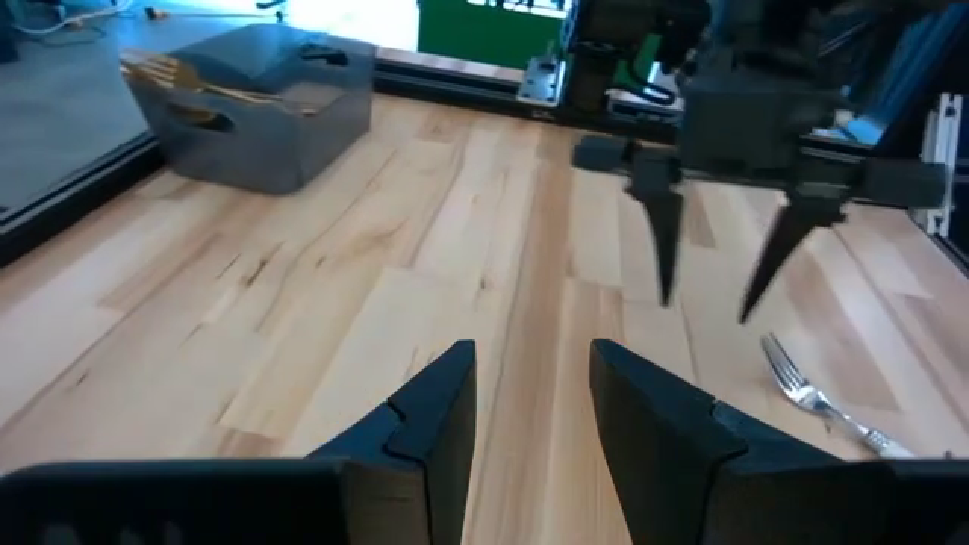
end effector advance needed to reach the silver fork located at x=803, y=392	17 cm.
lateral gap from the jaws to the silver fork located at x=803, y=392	19 cm to the right.
